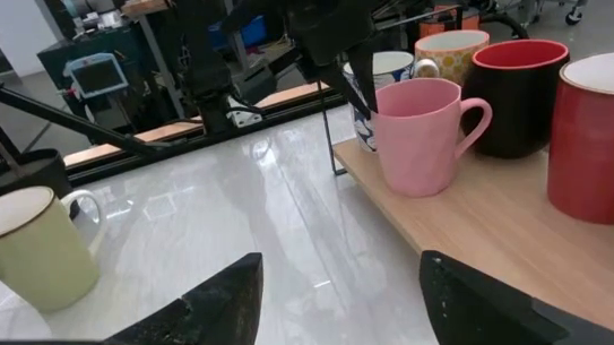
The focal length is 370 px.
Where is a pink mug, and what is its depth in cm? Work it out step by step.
Position in the image: (414, 169)
Edges: (432, 78), (432, 193)
Span in the image = 193 - 78 = 115 px
Physical span ≈ 11.6 cm
Distance = focal length × physical span / span in the image = 370 × 11.6 / 115 = 37.3 cm
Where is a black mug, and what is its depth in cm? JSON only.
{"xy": [512, 77], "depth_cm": 33.0}
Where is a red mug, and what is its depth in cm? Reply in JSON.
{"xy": [608, 126], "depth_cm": 25.4}
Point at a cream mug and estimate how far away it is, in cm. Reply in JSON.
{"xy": [20, 236], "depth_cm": 35.3}
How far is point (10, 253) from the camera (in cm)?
35.6
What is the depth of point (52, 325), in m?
0.400
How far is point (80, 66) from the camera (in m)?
2.373
